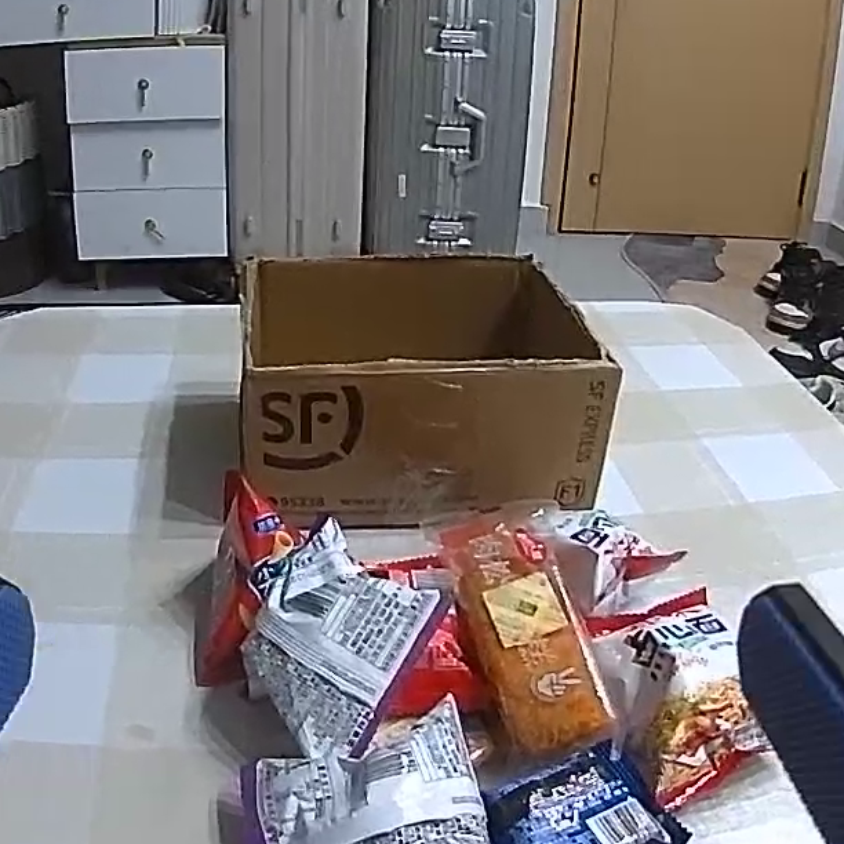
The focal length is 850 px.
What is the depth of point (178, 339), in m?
0.775
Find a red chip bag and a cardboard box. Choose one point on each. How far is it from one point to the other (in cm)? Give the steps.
Red chip bag: pixel (251, 548), depth ≈ 42.6 cm
Cardboard box: pixel (396, 386), depth ≈ 49.1 cm
Offset in the image plane ≈ 11.0 cm
Depth offset = 49.1 - 42.6 = 6.5 cm
Total distance = √(offset in the image plane² + depth offset²) = √(11.0² + 6.5²) = 12.8 cm
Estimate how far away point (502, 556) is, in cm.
41.7
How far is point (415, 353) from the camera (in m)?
0.655
